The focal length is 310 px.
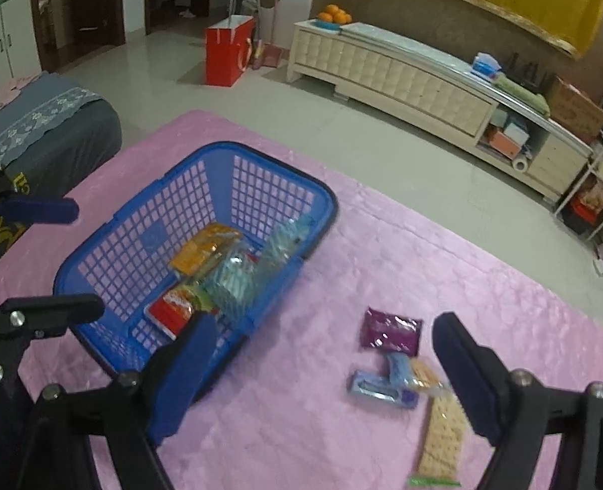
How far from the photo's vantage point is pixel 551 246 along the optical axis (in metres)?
1.112

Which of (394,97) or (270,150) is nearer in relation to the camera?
(270,150)

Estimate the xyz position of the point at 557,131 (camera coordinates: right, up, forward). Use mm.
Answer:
(1217, 532, 1013)

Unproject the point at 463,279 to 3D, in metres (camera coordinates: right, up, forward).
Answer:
(0.245, -0.056, 0.419)

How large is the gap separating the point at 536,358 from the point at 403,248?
0.930ft

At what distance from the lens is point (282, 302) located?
1.223 ft

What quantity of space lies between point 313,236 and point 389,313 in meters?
0.166

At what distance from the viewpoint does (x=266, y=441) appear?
0.274 meters

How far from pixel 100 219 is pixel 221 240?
0.227 metres

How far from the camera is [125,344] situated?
0.291m

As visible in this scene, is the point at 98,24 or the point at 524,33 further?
the point at 98,24

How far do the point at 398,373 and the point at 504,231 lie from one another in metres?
1.162

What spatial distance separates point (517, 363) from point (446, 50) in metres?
1.704

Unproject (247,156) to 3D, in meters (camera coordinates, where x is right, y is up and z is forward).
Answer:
(-0.063, 0.101, 0.344)

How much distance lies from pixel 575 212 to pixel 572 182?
0.160 m

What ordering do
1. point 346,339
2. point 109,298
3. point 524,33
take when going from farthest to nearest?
1. point 524,33
2. point 346,339
3. point 109,298

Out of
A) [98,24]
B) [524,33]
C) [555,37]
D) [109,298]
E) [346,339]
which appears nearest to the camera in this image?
[109,298]

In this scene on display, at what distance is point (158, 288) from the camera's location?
1.168ft

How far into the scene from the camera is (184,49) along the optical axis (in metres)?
1.919

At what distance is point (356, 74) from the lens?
4.667 ft

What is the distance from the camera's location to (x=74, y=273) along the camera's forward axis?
0.232 meters

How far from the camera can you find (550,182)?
120.6cm

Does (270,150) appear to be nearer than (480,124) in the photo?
Yes
